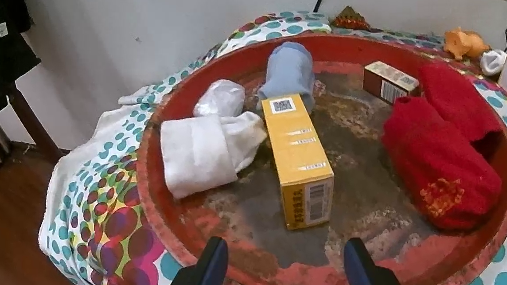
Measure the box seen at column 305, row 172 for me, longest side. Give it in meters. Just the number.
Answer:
0.098
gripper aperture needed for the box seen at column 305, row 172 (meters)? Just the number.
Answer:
0.030
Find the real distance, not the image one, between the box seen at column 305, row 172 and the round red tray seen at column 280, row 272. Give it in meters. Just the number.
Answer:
0.067
